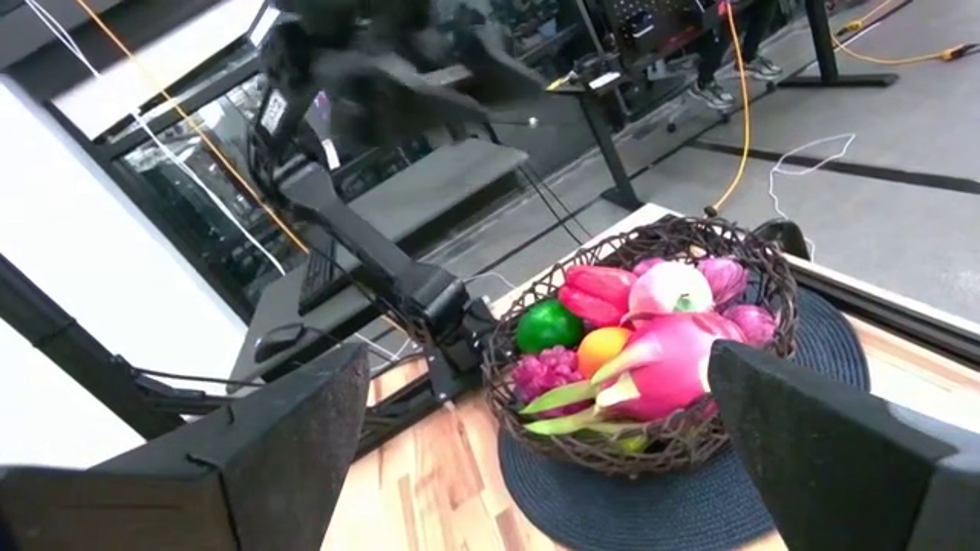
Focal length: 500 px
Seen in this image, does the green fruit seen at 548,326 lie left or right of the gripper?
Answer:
right
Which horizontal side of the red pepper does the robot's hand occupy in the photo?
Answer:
left
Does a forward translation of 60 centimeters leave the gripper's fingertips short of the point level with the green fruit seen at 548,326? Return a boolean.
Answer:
False
